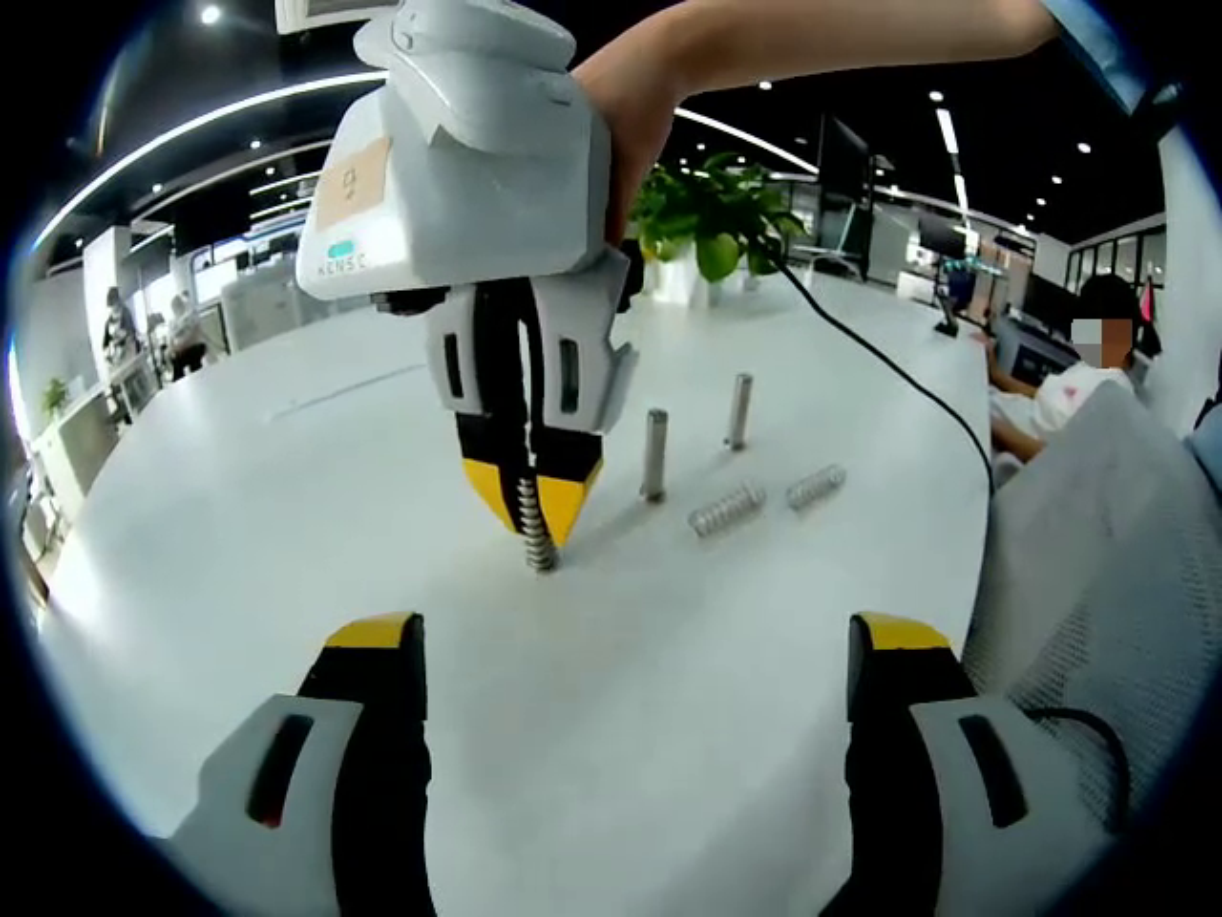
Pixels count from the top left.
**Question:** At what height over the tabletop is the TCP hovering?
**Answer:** 1.9 inches

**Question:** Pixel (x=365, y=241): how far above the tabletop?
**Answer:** 6.3 inches

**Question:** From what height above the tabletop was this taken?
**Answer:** 6.3 inches

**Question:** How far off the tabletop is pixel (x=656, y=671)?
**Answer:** 0.0 inches

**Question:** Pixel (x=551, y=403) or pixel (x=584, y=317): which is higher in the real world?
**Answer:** pixel (x=584, y=317)

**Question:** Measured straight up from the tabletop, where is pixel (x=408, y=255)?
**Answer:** 6.1 inches

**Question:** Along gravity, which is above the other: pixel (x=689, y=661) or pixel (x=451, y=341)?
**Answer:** pixel (x=451, y=341)

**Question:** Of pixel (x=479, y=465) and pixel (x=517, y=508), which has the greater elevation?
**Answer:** pixel (x=479, y=465)

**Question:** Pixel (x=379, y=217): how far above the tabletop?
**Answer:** 6.5 inches

